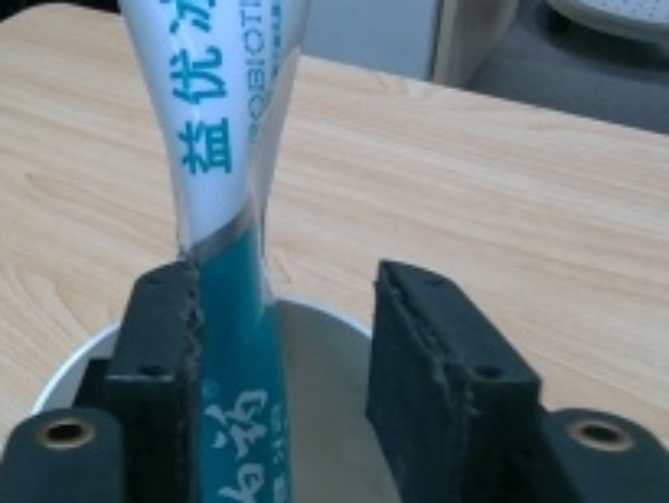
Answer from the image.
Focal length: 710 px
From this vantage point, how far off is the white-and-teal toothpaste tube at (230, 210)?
95 millimetres
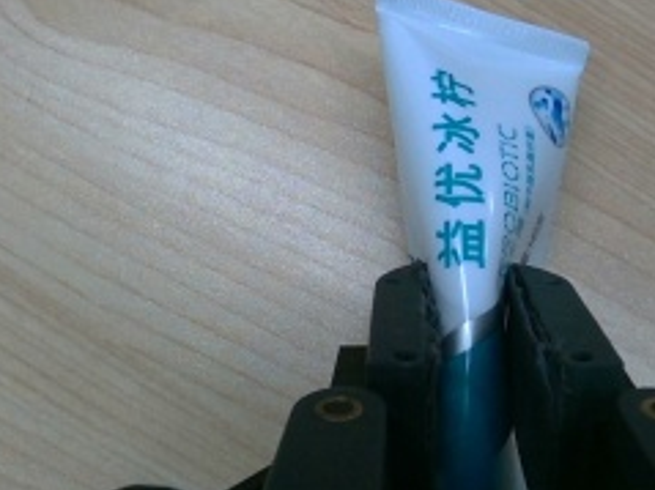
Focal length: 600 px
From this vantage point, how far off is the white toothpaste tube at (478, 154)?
90 millimetres
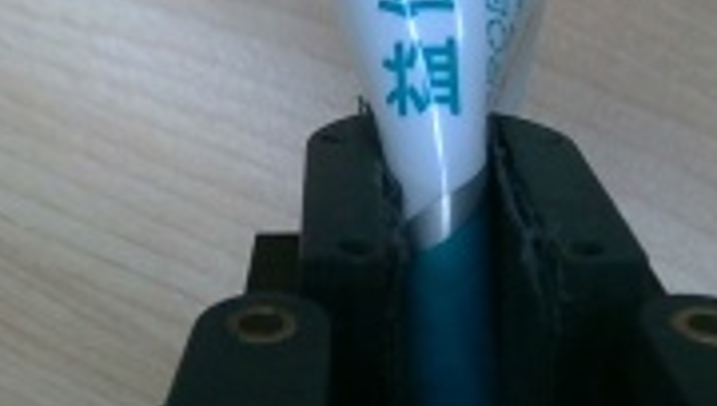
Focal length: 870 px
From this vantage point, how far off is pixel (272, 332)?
73 millimetres
